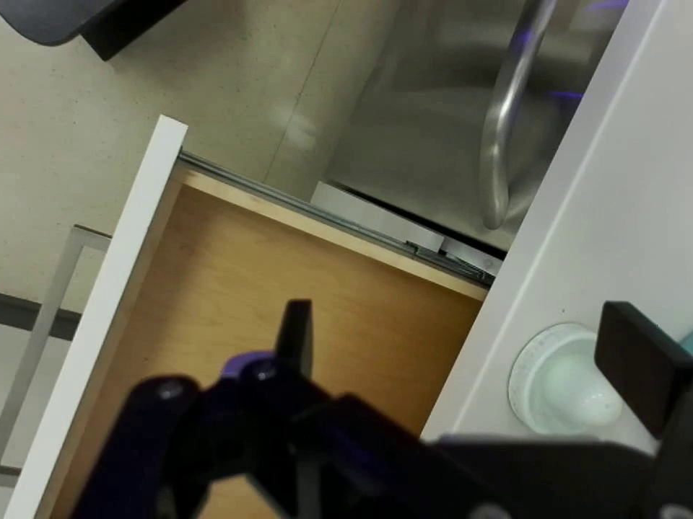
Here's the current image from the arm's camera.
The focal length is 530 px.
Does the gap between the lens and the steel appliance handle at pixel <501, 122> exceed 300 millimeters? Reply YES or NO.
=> YES
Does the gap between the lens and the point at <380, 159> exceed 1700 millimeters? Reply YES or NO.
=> NO
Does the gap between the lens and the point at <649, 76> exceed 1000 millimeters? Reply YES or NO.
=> NO
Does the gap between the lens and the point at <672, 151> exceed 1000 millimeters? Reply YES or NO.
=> NO
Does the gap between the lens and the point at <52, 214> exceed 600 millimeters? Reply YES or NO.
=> YES
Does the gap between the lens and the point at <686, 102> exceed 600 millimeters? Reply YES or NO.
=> NO
